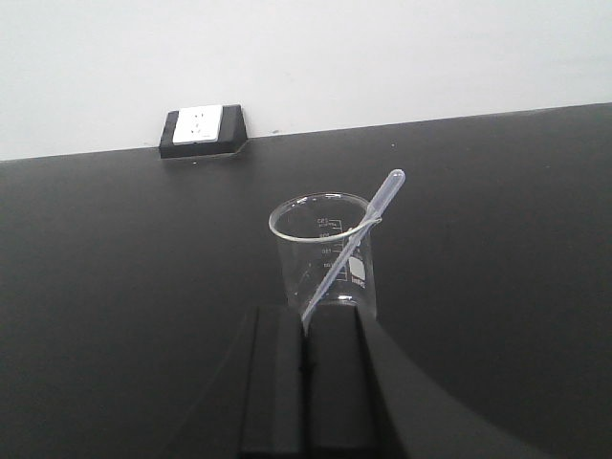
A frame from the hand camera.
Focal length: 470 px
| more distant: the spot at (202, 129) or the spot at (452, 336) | the spot at (202, 129) |
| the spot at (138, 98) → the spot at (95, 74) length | 8.8 centimetres |
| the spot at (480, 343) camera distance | 31.5 centimetres |
